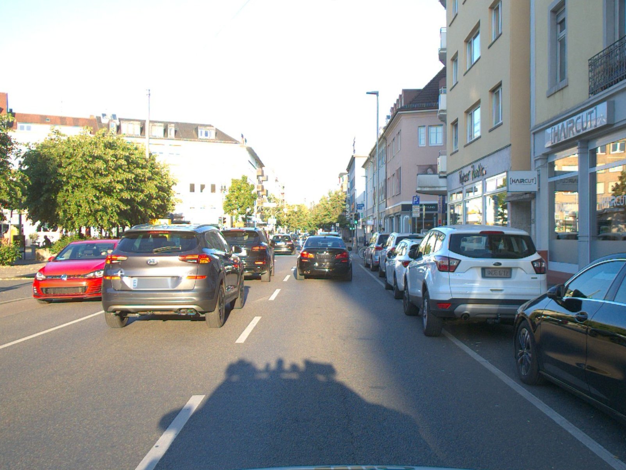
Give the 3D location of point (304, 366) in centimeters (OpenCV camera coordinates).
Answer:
(-10, 146, 738)

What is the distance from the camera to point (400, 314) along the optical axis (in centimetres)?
1246

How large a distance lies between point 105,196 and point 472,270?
3096cm

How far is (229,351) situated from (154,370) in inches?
54.8

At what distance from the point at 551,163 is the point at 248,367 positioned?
1448 cm

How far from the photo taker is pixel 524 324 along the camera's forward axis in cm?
681

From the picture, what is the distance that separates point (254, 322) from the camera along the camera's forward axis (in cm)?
1122

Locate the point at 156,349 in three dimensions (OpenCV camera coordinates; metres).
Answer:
(-2.07, 1.45, 8.44)

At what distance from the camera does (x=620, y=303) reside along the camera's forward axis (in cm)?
475

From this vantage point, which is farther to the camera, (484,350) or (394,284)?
(394,284)

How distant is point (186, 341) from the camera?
9268 millimetres

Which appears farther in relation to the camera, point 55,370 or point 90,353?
point 90,353

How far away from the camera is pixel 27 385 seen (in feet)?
21.2

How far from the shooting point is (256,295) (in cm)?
1599

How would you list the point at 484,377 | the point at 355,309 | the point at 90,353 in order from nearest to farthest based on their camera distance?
the point at 484,377
the point at 90,353
the point at 355,309

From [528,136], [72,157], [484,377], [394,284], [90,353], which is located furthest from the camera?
[72,157]

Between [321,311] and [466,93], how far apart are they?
1882cm

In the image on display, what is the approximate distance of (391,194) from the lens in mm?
59841

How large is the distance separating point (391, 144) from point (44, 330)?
169ft

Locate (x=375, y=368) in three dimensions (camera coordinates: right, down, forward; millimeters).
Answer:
(716, 1468, 7297)

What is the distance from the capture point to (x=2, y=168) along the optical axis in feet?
90.2

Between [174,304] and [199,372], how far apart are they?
270 cm

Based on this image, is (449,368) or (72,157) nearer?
(449,368)
